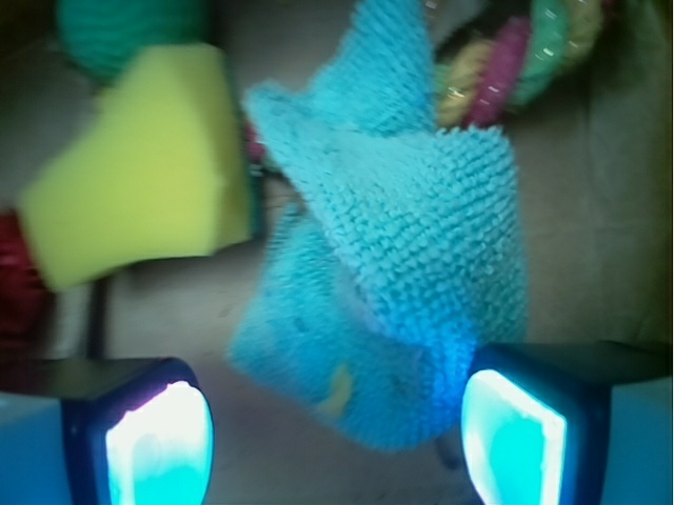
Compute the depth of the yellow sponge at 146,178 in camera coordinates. 0.071 m.
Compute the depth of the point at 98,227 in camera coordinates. 0.074 m.
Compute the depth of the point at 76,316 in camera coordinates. 0.096 m.
